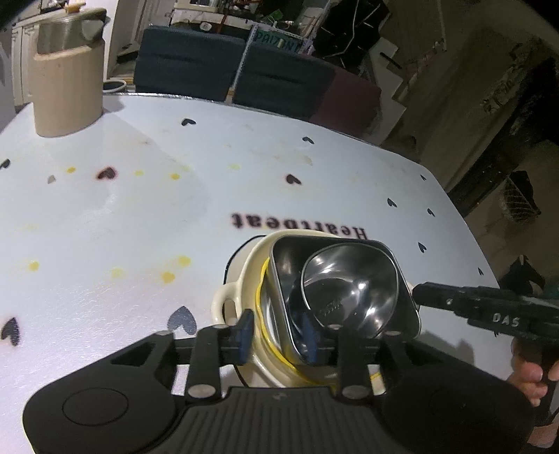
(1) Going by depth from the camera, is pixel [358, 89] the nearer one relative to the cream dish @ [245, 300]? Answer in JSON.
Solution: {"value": false}
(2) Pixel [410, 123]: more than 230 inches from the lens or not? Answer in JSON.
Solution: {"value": false}
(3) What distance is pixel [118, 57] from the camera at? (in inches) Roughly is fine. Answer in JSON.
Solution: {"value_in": 53}
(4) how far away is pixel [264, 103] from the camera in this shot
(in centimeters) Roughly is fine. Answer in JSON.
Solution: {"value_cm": 91}
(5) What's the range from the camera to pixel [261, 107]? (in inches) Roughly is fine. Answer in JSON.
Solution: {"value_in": 37}
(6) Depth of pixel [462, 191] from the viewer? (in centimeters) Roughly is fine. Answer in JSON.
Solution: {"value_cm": 230}
